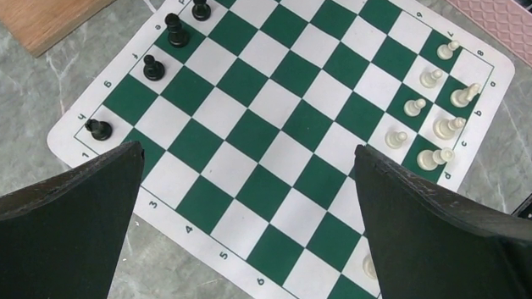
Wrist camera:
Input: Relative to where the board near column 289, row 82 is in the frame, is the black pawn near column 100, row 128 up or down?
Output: Down
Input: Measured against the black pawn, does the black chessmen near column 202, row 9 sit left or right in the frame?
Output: Right
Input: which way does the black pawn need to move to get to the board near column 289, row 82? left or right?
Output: Right
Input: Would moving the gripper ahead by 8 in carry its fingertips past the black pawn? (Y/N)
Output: Y
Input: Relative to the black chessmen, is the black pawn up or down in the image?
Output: Down
